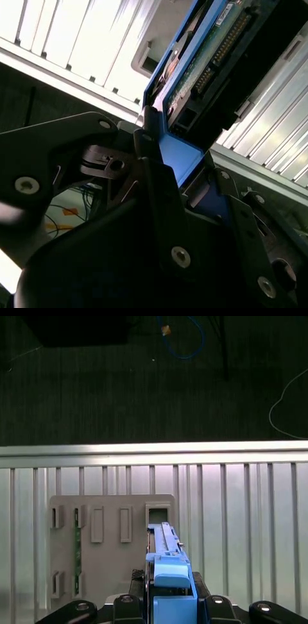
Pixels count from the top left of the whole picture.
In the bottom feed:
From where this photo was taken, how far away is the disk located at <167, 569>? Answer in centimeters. About 12 centimeters
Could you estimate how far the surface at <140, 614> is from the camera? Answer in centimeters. About 10 centimeters
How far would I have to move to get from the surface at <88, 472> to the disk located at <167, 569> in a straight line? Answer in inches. About 13 inches
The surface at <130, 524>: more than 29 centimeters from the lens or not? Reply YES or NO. YES
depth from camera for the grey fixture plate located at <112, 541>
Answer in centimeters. About 41 centimeters
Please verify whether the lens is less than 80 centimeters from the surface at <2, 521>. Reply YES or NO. YES
